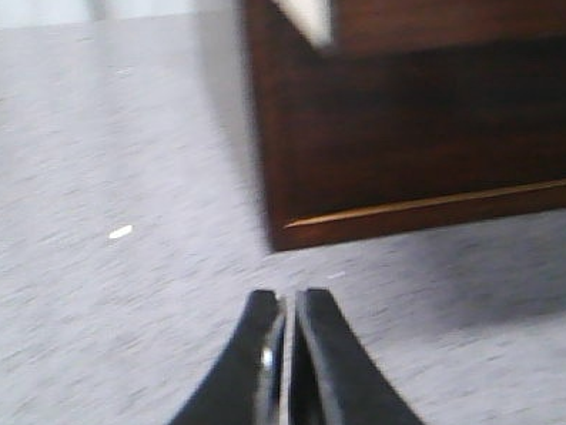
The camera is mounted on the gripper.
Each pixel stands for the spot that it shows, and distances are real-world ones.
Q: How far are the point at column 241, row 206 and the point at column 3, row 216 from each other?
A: 12.5cm
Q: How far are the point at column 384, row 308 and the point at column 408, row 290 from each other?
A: 1.5cm
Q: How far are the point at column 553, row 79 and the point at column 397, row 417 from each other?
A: 25.5cm
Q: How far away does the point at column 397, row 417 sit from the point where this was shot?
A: 7.9cm
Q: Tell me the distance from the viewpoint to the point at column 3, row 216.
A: 37.1cm
